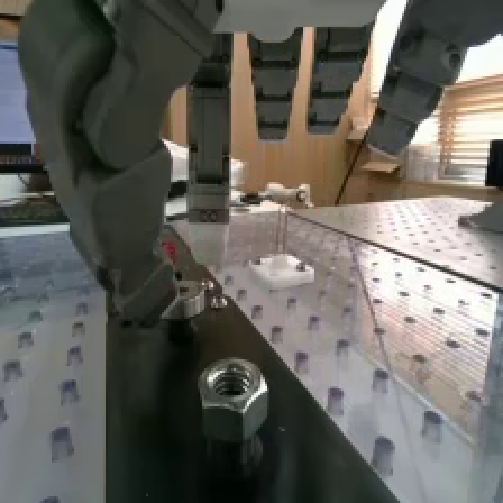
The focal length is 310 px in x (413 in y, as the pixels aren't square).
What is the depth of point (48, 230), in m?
0.666
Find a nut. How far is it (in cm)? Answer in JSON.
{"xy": [239, 412], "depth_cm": 7.8}
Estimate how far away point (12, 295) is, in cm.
20.6
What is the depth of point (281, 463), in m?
0.086
